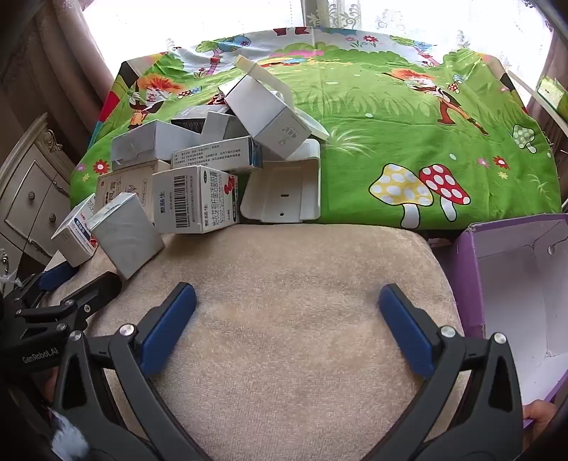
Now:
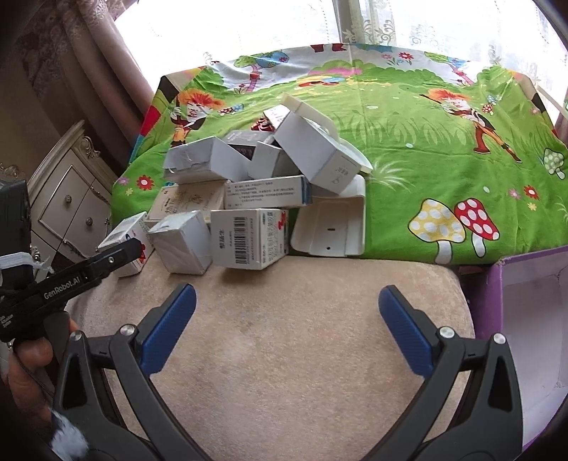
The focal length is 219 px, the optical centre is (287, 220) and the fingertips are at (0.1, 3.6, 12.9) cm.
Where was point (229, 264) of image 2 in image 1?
[170, 229]
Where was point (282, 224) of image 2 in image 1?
[230, 189]
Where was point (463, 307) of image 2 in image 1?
[439, 272]
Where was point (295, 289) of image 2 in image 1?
[241, 256]
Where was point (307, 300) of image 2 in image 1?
[255, 267]
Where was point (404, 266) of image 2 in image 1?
[366, 229]
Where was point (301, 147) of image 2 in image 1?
[251, 108]
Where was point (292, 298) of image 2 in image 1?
[238, 266]
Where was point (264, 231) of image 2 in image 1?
[206, 191]
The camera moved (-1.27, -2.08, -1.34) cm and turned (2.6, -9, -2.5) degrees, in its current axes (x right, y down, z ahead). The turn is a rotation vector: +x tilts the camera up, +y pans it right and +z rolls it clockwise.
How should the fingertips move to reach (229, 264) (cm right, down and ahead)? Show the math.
Match in image 1: (170, 229)
Lens distortion: noticeable, but triangulation still works here
Corrected for the turn = (170, 229) rotated by (-2.6, 9, 2.5) degrees = (210, 234)
Parallax in y = 234 - 264 = -30 px
Pixels from centre = 234 - 220 = 14 px
Depth = (focal length · move down - pixels from centre · move ahead) / parallax = (219 · (-2.08) - 14 · (-1.34)) / (-30) = (-455.52 - (-18.76)) / (-30) = -436.76 / (-30) = 14.6 cm
Right of the camera ≈ -4.1 cm
Down from the camera ≈ 3.0 cm
Offset = (right, down, depth) - fingertips = (-4.1, 3.0, 14.6) - (0.1, 3.6, 12.9) = (-4.2, -0.6, 1.7) cm
If I closed now, would that point be between the fingertips? no
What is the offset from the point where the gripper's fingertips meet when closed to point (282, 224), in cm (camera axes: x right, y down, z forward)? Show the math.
Match in image 1: (230, 189)
Lens distortion: small
Corrected for the turn = (230, 189) rotated by (-2.6, 9, 2.5) degrees = (267, 198)
Parallax in y = 198 - 224 = -26 px
Pixels from centre = 198 - 220 = -22 px
Depth = (focal length · move down - pixels from centre · move ahead) / parallax = (219 · (-2.08) - (-22) · (-1.34)) / (-26) = (-455.52 - 29.48) / (-26) = -485 / (-26) = 18.7 cm
Right of the camera = (x - centre x) · depth / focal length = (282 - 287) · 18.7 / 219 = -0.4 cm
Down from the camera = (y - centre y) · depth / focal length = (224 - 220) · 18.7 / 219 = 0.3 cm
Offset = (right, down, depth) - fingertips = (-0.4, 0.3, 18.7) - (0.1, 3.6, 12.9) = (-0.5, -3.3, 5.8) cm
If I closed now, would that point be between the fingertips? no
